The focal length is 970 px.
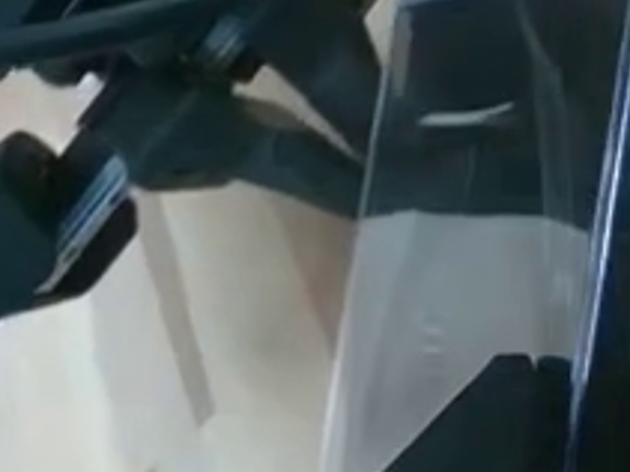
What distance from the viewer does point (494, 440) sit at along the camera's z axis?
80mm

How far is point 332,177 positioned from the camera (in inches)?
9.51

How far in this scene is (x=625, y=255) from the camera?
0.278ft

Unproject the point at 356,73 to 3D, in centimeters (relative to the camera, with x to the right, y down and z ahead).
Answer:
(1.1, -4.0, 24.3)

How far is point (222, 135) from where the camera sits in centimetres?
23.5

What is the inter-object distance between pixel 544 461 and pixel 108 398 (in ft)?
0.85

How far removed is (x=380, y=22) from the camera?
0.994 feet

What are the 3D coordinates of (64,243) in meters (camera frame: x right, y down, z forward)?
(-0.058, 0.002, 0.247)

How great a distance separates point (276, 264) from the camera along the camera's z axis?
0.980 ft

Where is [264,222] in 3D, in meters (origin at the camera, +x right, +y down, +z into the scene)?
(-0.014, -0.004, 0.310)

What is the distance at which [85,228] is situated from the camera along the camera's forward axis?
0.25m

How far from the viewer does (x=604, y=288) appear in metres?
0.09

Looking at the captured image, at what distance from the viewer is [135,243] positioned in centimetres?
35.6
